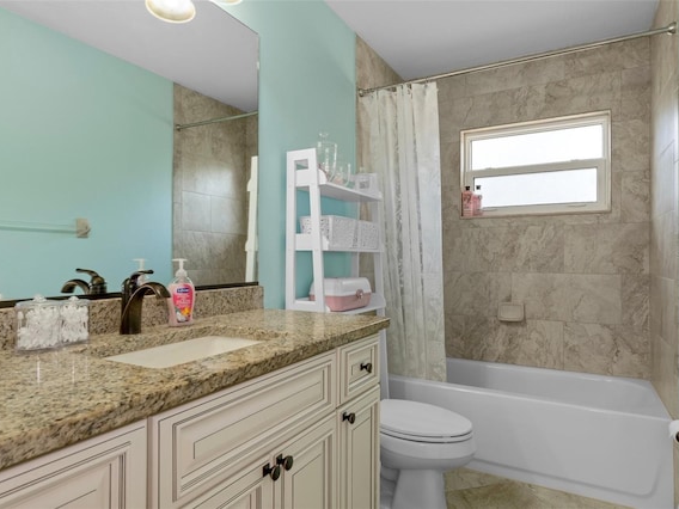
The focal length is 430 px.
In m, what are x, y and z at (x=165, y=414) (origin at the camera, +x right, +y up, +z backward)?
(-0.28, -0.26, -0.69)

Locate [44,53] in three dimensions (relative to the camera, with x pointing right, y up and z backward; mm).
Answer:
(-738, 504, -1059)

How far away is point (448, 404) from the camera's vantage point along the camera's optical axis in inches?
90.2

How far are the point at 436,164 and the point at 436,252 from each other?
49 cm

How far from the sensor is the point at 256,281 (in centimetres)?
177

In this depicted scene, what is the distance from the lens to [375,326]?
140 centimetres

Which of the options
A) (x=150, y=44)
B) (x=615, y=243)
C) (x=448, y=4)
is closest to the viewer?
(x=150, y=44)

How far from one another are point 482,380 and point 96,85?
113 inches

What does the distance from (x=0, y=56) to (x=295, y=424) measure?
110 centimetres

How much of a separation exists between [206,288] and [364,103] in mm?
1644

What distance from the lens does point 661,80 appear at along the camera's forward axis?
225cm

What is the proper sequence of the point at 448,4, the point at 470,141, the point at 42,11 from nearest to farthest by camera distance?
1. the point at 42,11
2. the point at 448,4
3. the point at 470,141

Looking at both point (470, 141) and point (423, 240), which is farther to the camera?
point (470, 141)

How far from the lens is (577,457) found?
2.02 meters

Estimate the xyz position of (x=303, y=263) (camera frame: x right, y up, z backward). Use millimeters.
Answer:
(-180, -44, -2100)

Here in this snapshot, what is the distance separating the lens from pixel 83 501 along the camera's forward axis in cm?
57

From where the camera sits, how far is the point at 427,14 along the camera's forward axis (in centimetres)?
241

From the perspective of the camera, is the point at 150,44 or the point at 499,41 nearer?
the point at 150,44

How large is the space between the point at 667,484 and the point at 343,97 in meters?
2.47

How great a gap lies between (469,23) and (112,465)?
2750 millimetres

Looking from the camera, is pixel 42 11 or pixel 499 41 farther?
pixel 499 41

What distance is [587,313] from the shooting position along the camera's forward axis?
282 cm

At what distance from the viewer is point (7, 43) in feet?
3.26
